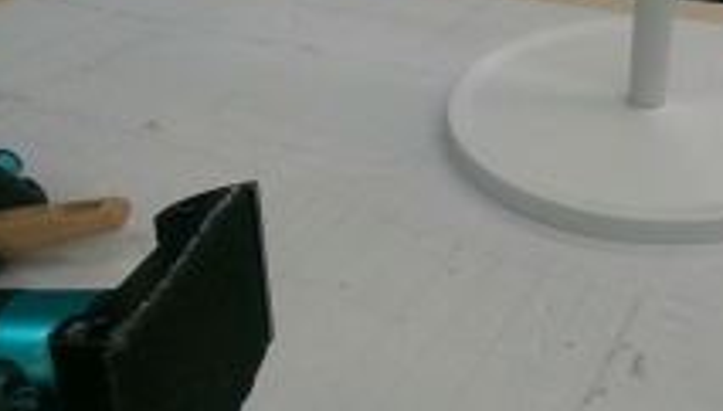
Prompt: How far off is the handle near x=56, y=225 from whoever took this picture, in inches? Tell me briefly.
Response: In camera coordinates, the handle near x=56, y=225 has a depth of 12.9 inches.

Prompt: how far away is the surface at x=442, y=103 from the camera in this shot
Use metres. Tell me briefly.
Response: The camera is separated from the surface at x=442, y=103 by 0.413 metres.

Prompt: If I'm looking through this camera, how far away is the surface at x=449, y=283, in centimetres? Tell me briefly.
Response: The surface at x=449, y=283 sits 29.3 centimetres from the camera.

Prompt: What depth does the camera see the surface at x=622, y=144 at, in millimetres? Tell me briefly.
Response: Measured from the camera, the surface at x=622, y=144 is 334 millimetres away.

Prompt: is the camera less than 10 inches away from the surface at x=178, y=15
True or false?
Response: false

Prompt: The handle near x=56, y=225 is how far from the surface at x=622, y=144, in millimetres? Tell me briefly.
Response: Taking depth into account, the surface at x=622, y=144 and the handle near x=56, y=225 are 251 millimetres apart.

